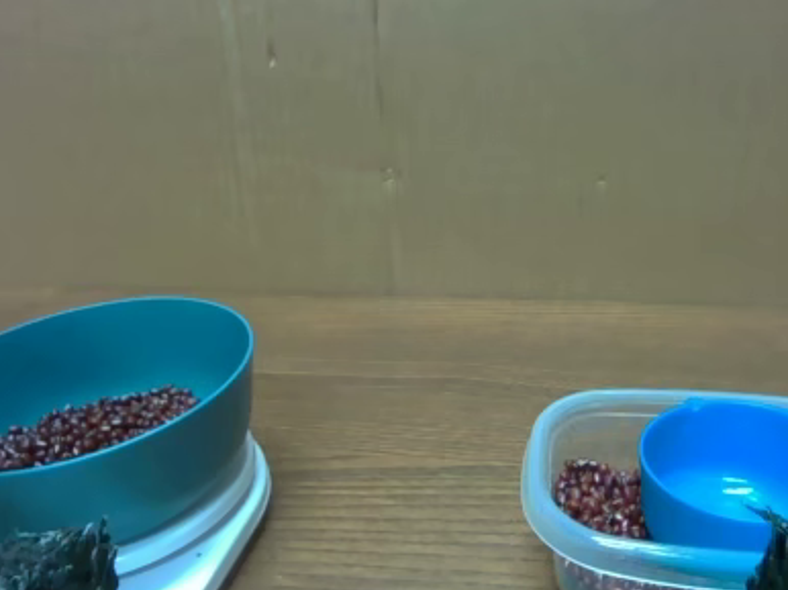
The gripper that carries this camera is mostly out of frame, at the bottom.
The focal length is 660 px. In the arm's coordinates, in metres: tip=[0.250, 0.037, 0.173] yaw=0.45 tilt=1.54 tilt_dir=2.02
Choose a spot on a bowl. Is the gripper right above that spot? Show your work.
Bowl: pixel (111, 350)
Where the gripper would land: below the image
Error right in the image ~ -0.208 m
Error up in the image ~ 0.283 m
Image right, in the arm's axes = (cos(yaw), sin(yaw)) = (cos(0.45), sin(0.45)) = (0.900, 0.435)
Image up, in the arm's axes = (-sin(yaw), cos(yaw)) = (-0.435, 0.900)
Move = error right * image right + error up * image up = -0.208 * (0.900, 0.435) + 0.283 * (-0.435, 0.900) = (-0.310, 0.164) m
New position = tip + move = (0.250, 0.037) + (-0.310, 0.164) = (-0.060, 0.201) m
Length of the move = sqrt((-0.310)**2 + 0.164**2) = 0.351 m
Lined up (within 0.02 m)? 0.351 >= 0.02, so no
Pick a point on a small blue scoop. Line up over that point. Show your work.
Small blue scoop: pixel (737, 456)
Where the gripper would land: below the image
Error right in the image ~ 0.140 m
Error up in the image ~ 0.194 m
Image right, in the arm's axes = (cos(yaw), sin(yaw)) = (cos(0.45), sin(0.45)) = (0.900, 0.435)
Image up, in the arm's axes = (-sin(yaw), cos(yaw)) = (-0.435, 0.900)
Move = error right * image right + error up * image up = 0.140 * (0.900, 0.435) + 0.194 * (-0.435, 0.900) = (0.042, 0.236) m
New position = tip + move = (0.250, 0.037) + (0.042, 0.236) = (0.292, 0.273) m
Length of the move = sqrt(0.042**2 + 0.236**2) = 0.240 m
Lined up before moving (within 0.02 m)? 0.240 >= 0.02, so no
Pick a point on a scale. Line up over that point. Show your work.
Scale: pixel (174, 566)
Where the gripper would land: below the image
Error right in the image ~ -0.134 m
Error up in the image ~ 0.159 m
Image right, in the arm's axes = (cos(yaw), sin(yaw)) = (cos(0.45), sin(0.45)) = (0.900, 0.435)
Image up, in the arm's axes = (-sin(yaw), cos(yaw)) = (-0.435, 0.900)
Move = error right * image right + error up * image up = -0.134 * (0.900, 0.435) + 0.159 * (-0.435, 0.900) = (-0.190, 0.085) m
New position = tip + move = (0.250, 0.037) + (-0.190, 0.085) = (0.060, 0.122) m
Length of the move = sqrt((-0.190)**2 + 0.085**2) = 0.208 m
Lined up before moving (within 0.02 m)? 0.208 >= 0.02, so no
